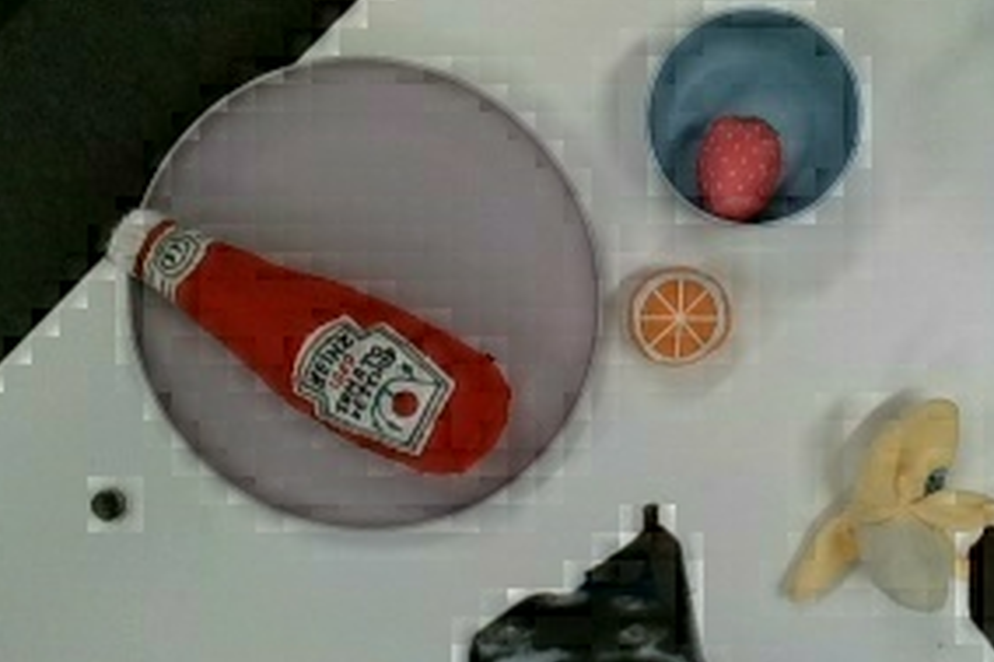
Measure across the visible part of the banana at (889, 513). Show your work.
Actual span ≈ 6.7 cm
Edge pixels: (848, 484), (954, 559)
Apparent span = sqrt((954 - 848)^2 + (559 - 484)^2) = 130 px
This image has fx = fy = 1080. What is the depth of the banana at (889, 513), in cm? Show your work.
Depth = focal length * actual span / apparent span = 1080 * 6.7 / 130 = 55.7 cm
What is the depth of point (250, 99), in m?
0.58
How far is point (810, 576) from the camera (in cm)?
59.8
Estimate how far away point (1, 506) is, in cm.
58.4
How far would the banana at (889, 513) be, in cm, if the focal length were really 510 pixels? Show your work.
Depth = focal length * actual span / apparent span = 510 * 6.7 / 130 = 26.3 cm
